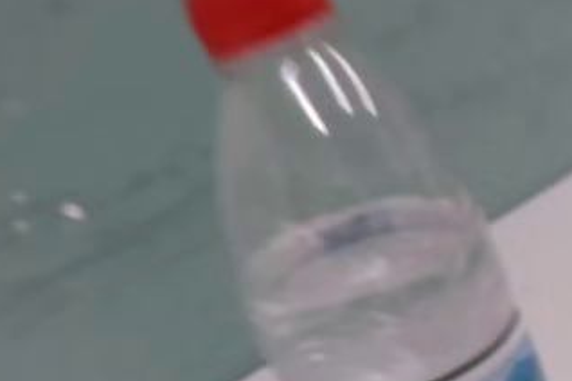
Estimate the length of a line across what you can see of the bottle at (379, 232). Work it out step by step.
True span ≈ 5.9 cm
Endpoints: (240, 286), (470, 197)
Apparent span = √((470 − 240)² + (286 − 197)²) = 247 px
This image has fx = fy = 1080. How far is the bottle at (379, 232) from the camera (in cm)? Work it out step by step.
Depth = focal length × true span / apparent span = 1080 × 5.9 / 247 = 25.8 cm
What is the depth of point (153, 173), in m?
0.549
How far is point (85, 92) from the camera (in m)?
0.526
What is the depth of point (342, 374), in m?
0.250
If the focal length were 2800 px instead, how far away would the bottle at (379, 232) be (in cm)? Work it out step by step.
Depth = focal length × true span / apparent span = 2800 × 5.9 / 247 = 66.9 cm
